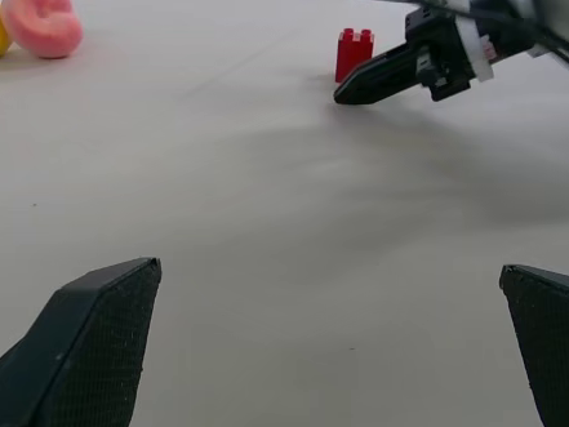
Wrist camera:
<question>How far from the camera would you say the red cube at (354,54) is in centimetres? Answer in JSON.</question>
<answer>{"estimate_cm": 45.0}</answer>
<question>Guess how far the point at (530,29) is from the lens. Answer in centimetres. Answer in JSON.</question>
<answer>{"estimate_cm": 33.1}</answer>
<question>Find the depth of the point at (50,356). Answer in centimetres. Answer in JSON.</question>
<answer>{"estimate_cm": 6.3}</answer>
<question>Which is the closer of the two, the point at (124,306) or the point at (471,52)? Answer in JSON.</question>
<answer>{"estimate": "point at (124,306)"}</answer>
<question>Give me the range from the camera to the point at (45,378). Answer in centimetres. Answer in JSON.</question>
<answer>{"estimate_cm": 6.0}</answer>
<question>Estimate how far from the lens the point at (285,134) is. Answer in centimetres. Answer in JSON.</question>
<answer>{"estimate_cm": 37.3}</answer>
<question>Can you tell how far the point at (69,7) is from the camera in centimetres? Answer in JSON.</question>
<answer>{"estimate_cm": 52.7}</answer>
